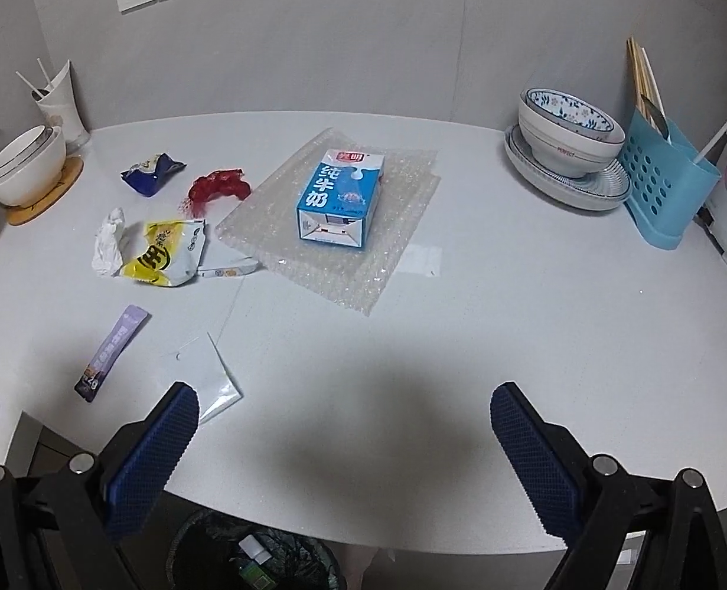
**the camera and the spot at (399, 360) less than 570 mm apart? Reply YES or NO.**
YES

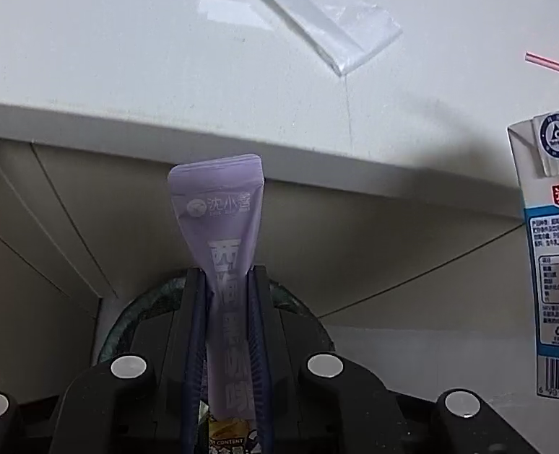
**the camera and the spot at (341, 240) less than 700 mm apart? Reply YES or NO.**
YES

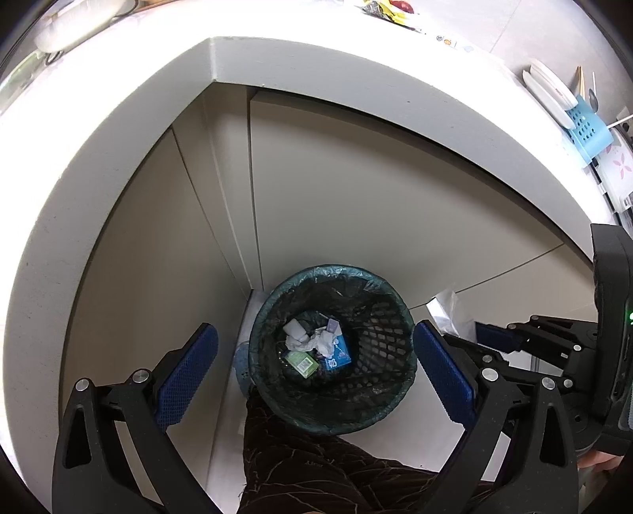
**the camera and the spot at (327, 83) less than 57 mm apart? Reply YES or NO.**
NO

